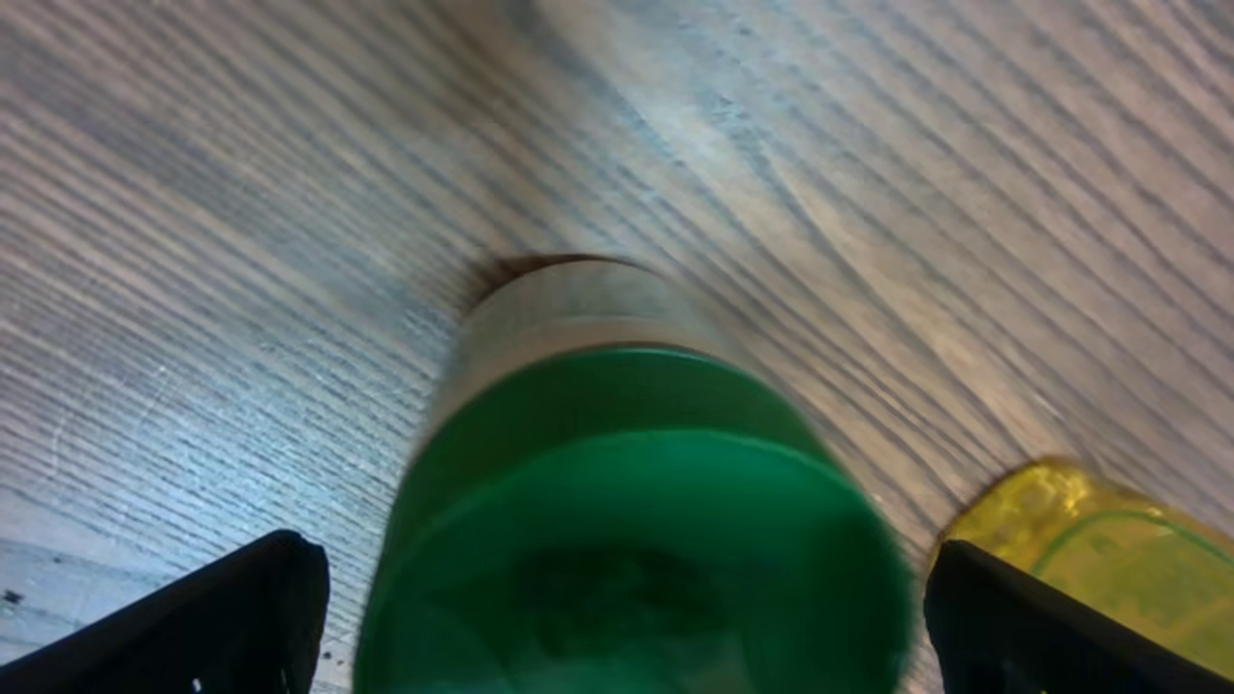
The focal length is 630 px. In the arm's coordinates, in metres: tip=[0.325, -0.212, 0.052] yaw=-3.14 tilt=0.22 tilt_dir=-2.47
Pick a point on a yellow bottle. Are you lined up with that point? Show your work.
Yellow bottle: at (1115, 548)
Where the gripper would land: (572, 411)
Gap right in the picture ≈ 0.124 m
Gap up in the picture ≈ -0.027 m
Picture right, in the arm's axes = (cos(yaw), sin(yaw)) = (cos(-3.14), sin(-3.14)) = (-1.000, -0.002)
Picture up, in the arm's axes = (-sin(yaw), cos(yaw)) = (0.002, -1.000)
Move = gap right × picture right + gap up × picture up = 0.124 × (-1.000, -0.002) + (-0.027) × (0.002, -1.000) = (-0.124, 0.027) m
New position = tip + move = (0.325, -0.212) + (-0.124, 0.027) = (0.201, -0.185) m
Length of the move = √((-0.124)² + 0.027²) = 0.127 m
Lined up (within 0.02 m)? 0.127 ≥ 0.02, so no
